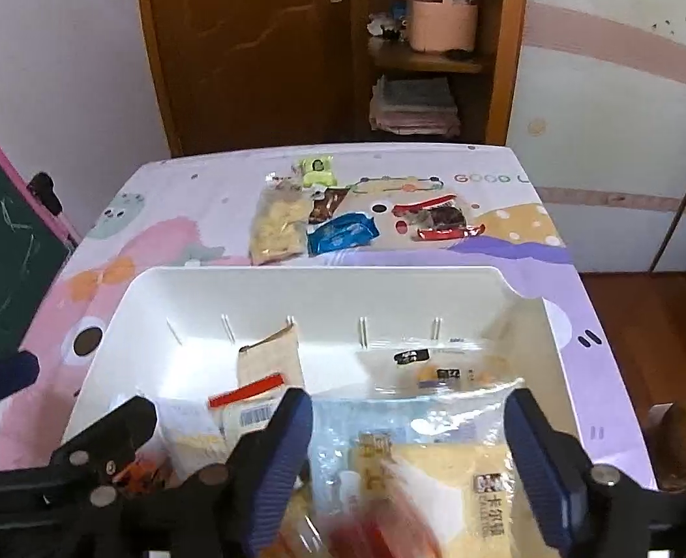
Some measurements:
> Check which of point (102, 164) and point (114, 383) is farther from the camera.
point (102, 164)
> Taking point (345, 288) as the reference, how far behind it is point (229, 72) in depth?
112.7 cm
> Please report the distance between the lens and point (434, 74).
128.6 cm
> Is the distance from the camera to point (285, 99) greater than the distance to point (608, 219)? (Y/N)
Y
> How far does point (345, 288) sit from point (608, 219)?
117.4 cm
